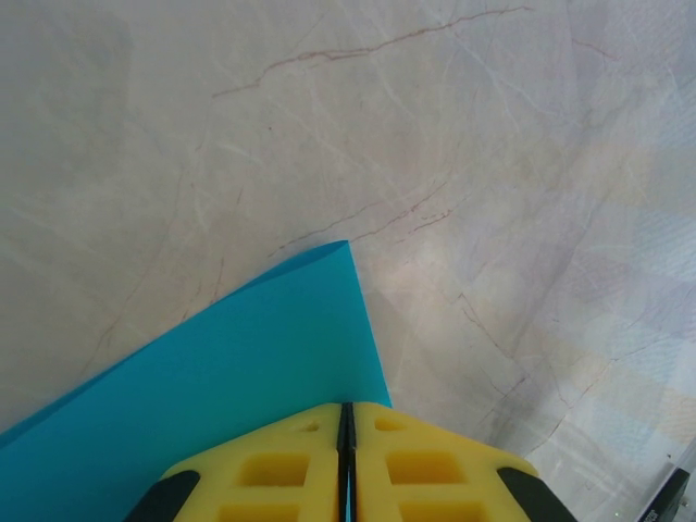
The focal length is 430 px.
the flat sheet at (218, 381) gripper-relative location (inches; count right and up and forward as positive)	[-0.8, 1.0, -0.6]
